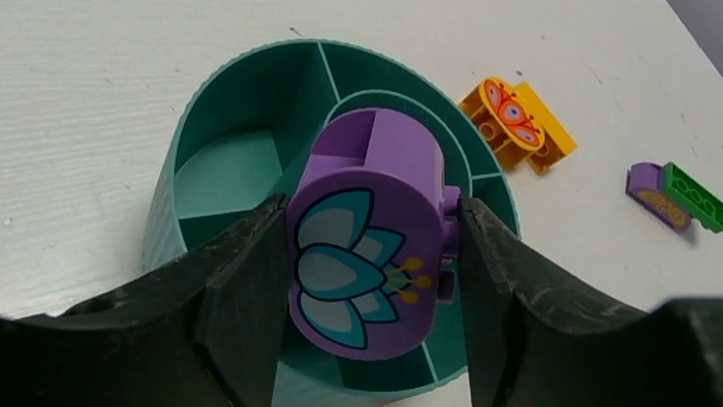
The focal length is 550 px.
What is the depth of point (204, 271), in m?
0.09
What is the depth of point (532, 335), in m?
0.06
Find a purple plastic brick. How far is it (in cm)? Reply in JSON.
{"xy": [372, 226], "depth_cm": 12.9}
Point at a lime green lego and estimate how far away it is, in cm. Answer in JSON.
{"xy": [686, 191], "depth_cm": 45.5}
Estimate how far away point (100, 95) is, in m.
0.28
